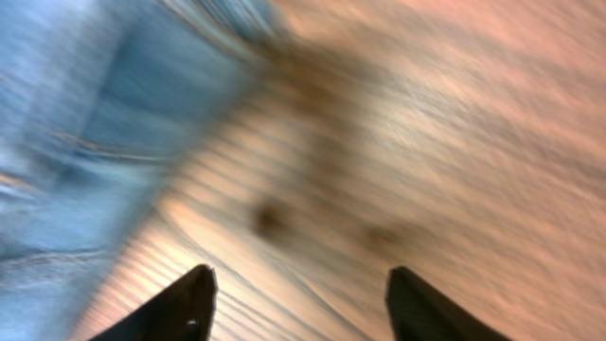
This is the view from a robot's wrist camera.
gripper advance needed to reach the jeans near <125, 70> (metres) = 0.05
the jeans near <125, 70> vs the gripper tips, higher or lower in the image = higher
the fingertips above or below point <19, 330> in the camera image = above
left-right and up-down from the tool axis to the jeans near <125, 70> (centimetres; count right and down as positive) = -7, -6
